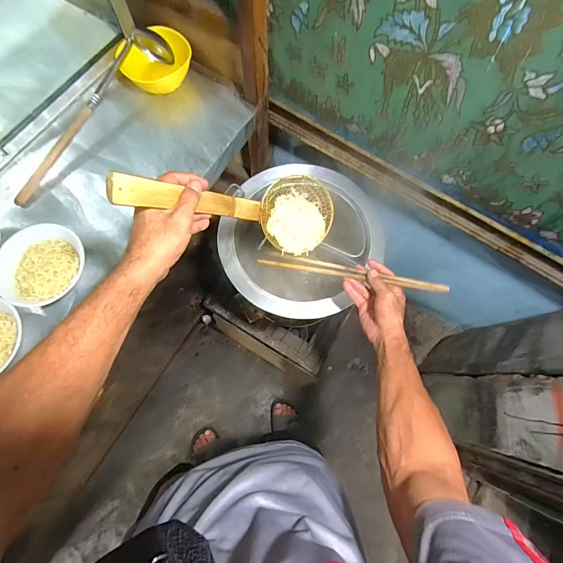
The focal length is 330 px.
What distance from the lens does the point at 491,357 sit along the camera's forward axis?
953mm

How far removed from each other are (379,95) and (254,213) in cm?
34.3

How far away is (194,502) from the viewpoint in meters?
0.387

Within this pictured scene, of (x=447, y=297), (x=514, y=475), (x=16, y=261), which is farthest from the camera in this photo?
(x=447, y=297)

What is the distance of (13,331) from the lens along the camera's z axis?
0.580m

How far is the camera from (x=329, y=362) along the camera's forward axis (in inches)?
54.24

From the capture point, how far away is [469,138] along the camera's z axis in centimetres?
62.0

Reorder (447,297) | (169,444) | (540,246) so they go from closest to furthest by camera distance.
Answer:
(540,246) → (447,297) → (169,444)

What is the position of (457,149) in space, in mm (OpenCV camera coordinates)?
(348, -261, 653)

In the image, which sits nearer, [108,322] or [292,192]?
[108,322]

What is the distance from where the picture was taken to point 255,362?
1.394 meters

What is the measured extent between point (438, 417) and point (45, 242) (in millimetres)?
732

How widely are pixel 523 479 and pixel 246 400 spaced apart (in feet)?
3.020

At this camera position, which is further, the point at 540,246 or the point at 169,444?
the point at 169,444

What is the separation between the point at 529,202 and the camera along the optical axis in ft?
2.161

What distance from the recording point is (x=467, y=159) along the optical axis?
25.88 inches

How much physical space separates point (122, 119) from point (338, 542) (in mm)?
885

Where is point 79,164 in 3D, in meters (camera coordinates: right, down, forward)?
(-0.444, -0.255, 0.725)

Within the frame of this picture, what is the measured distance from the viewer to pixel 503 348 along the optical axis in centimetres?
92.8

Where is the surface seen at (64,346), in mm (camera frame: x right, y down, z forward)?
(-196, 59, 299)

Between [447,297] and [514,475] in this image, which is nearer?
[514,475]

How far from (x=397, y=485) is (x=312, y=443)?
0.981m

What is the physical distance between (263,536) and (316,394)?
106.3 cm
